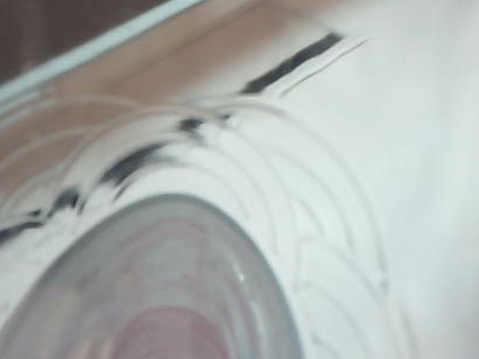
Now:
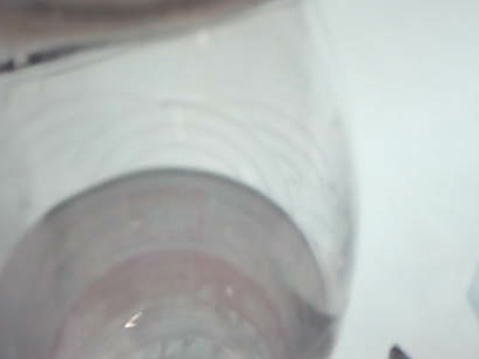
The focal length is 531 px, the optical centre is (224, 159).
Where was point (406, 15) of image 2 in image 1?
[410, 96]
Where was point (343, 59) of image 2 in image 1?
[349, 167]
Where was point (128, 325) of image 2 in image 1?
out of view
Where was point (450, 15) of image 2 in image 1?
[459, 85]
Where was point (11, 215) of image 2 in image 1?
out of view
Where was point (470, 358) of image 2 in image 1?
out of view
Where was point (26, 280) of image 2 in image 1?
out of view
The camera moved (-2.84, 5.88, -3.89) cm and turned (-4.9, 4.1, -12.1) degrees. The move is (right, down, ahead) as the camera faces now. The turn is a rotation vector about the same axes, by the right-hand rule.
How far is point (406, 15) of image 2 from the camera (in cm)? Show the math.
Same point in image 1: (410, 96)
Lens distortion: small
With the camera's turn undone = (410, 96) rotated by (4.9, -4.1, 12.1) degrees = (384, 88)
Disparity in y = 88 - 15 = 73 px
Pixels from centre = 88 - 159 = -71 px
Depth = (focal length * move down - pixels from centre * move ahead) / disparity = (531 * 5.88 - (-71) * (-3.89)) / 73 = (3122.28 - 276.19) / 73 = 2846.09 / 73 = 39.0 cm
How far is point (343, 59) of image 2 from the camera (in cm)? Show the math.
Same point in image 1: (349, 167)
Lens distortion: small
With the camera's turn undone = (349, 167) rotated by (4.9, -4.1, 12.1) degrees = (310, 144)
Disparity in y = 144 - 59 = 85 px
Pixels from centre = 144 - 159 = -15 px
Depth = (focal length * move down - pixels from centre * move ahead) / disparity = (531 * 5.88 - (-15) * (-3.89)) / 85 = (3122.28 - 58.35) / 85 = 3063.93 / 85 = 36.0 cm
